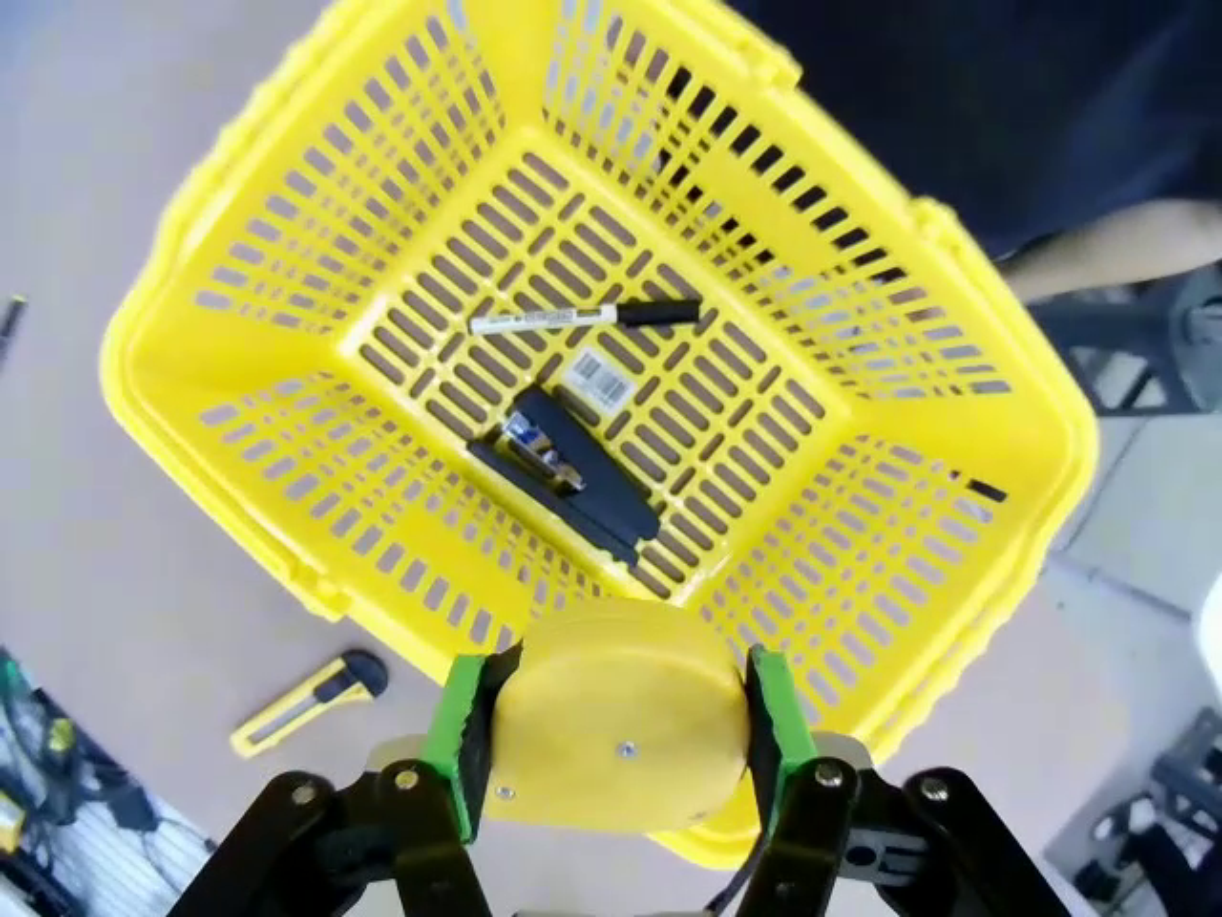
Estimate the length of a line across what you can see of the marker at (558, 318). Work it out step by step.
Actual size: about 13.4 cm
Opposite edges: (470, 324), (698, 310)
Apparent size = sqrt((698 - 470)^2 + (324 - 310)^2) = 228 px
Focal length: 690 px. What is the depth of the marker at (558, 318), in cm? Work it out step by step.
Distance from the camera = focal length * actual size / apparent size = 690 * 13.4 / 228 = 40.6 cm
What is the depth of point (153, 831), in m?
0.596
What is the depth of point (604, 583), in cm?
43.2
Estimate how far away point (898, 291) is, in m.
0.273
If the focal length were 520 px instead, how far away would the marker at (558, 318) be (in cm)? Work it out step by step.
Distance from the camera = focal length * actual size / apparent size = 520 * 13.4 / 228 = 30.6 cm
